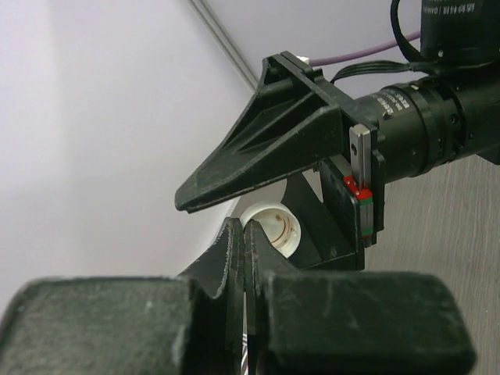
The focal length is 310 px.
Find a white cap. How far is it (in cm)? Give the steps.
Position in the image: (278, 222)
Edge pixels: (250, 206), (299, 242)
Size in the image = sqrt((299 - 250)**2 + (242 - 206)**2) = 61 px
Actual size ~ 3.3 cm
Distance = focal length * actual size / size in the image = 310 * 3.3 / 61 = 16.8 cm
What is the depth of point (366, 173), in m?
0.15
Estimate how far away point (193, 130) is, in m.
0.83
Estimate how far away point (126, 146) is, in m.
0.70
